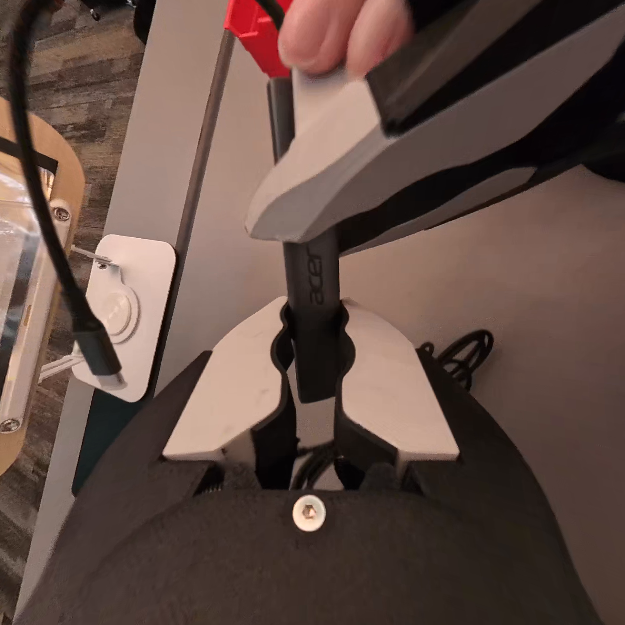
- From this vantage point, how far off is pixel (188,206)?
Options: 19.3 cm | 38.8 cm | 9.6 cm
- 38.8 cm
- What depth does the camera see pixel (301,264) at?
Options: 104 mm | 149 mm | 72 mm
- 104 mm
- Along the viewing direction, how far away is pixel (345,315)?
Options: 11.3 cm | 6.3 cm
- 11.3 cm
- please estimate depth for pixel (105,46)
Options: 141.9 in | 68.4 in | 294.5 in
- 68.4 in
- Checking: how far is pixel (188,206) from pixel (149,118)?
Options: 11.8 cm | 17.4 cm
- 17.4 cm
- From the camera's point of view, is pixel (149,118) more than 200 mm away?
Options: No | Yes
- Yes
